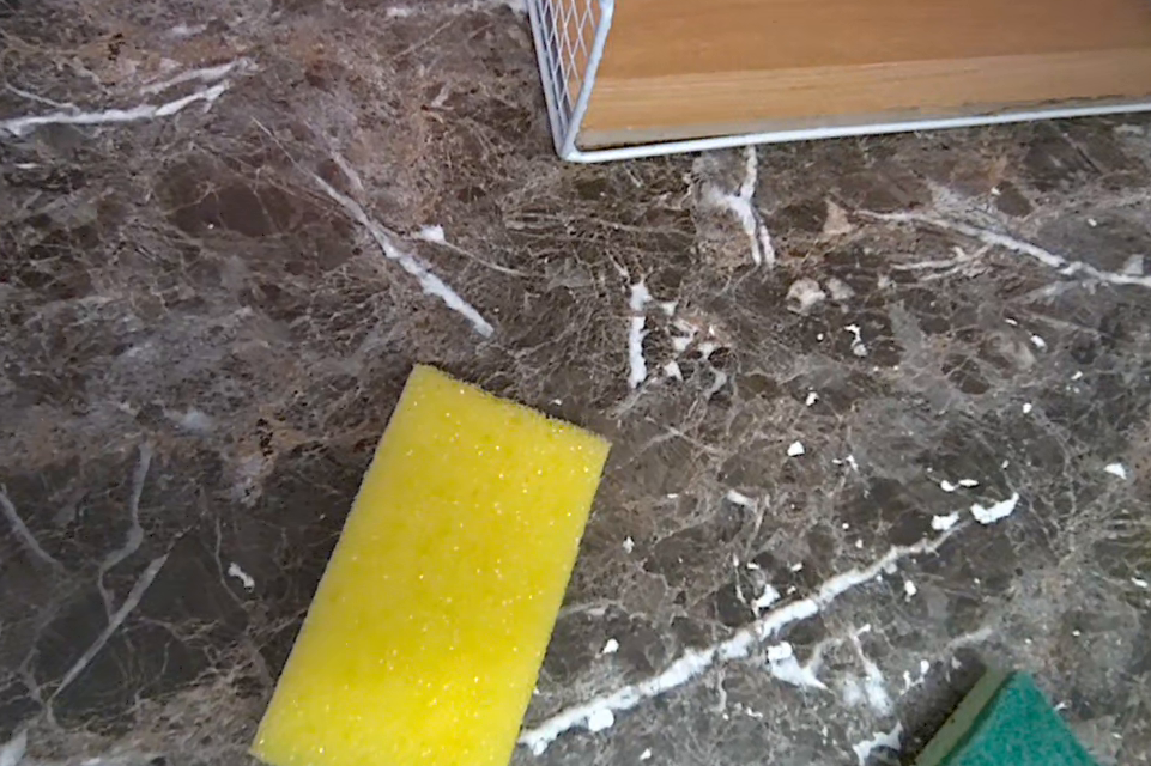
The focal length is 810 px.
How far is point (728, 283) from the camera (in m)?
0.313
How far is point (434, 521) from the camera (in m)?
0.245
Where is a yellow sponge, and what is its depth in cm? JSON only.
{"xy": [403, 693], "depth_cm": 22.8}
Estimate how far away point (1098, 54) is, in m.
0.367
